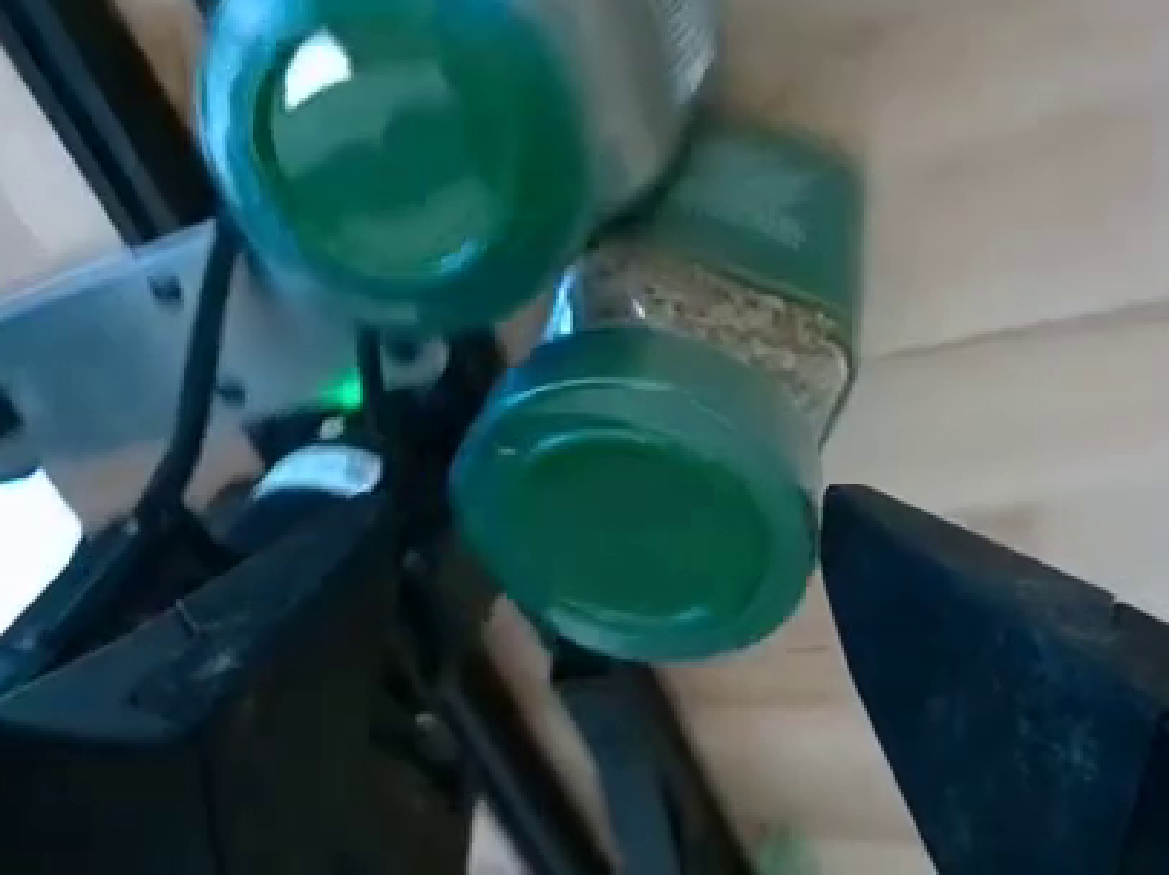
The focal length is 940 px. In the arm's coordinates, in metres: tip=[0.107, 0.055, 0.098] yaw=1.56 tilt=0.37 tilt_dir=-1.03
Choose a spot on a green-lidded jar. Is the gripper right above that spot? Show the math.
Green-lidded jar: pixel (637, 484)
Going straight down, the gripper lands at: (605, 513)
Error right in the image ≈ 0.004 m
Error up in the image ≈ 0.005 m
Image right, in the arm's axes = (cos(yaw), sin(yaw)) = (cos(1.56), sin(1.56)) = (0.011, 1.000)
Image up, in the arm's axes = (-sin(yaw), cos(yaw)) = (-1.000, 0.011)
Move = error right · image right + error up · image up = 0.004 · (0.011, 1.000) + 0.005 · (-1.000, 0.011) = (-0.005, 0.004) m
Goal = tip + move = (0.107, 0.055) + (-0.005, 0.004) = (0.102, 0.059) m
Distance to move = √((-0.005)² + 0.004²) = 0.006 m
Lined up (within 0.02 m)? 0.006 < 0.02, so yes
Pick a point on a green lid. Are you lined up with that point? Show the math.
Green lid: pixel (395, 139)
Going straight down, the gripper lands at: (605, 513)
Error right in the image ≈ -0.025 m
Error up in the image ≈ 0.043 m
Image right, in the arm's axes = (cos(yaw), sin(yaw)) = (cos(1.56), sin(1.56)) = (0.011, 1.000)
Image up, in the arm's axes = (-sin(yaw), cos(yaw)) = (-1.000, 0.011)
Move = error right · image right + error up · image up = -0.025 · (0.011, 1.000) + 0.043 · (-1.000, 0.011) = (-0.043, -0.025) m
Goal = tip + move = (0.107, 0.055) + (-0.043, -0.025) = (0.064, 0.030) m
Distance to move = √((-0.043)² + (-0.025)²) = 0.050 m
Lined up (within 0.02 m)? 0.050 ≥ 0.02, so no
